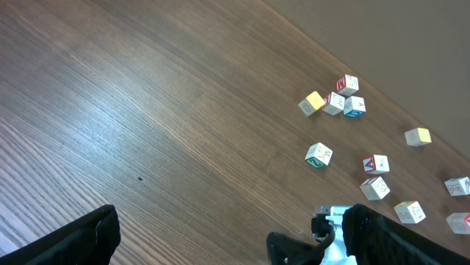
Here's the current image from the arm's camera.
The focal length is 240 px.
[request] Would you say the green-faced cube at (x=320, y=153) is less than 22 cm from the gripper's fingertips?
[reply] no
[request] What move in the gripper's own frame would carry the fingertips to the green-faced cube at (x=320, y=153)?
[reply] right 14.5 cm / down 13.7 cm / forward 27.8 cm
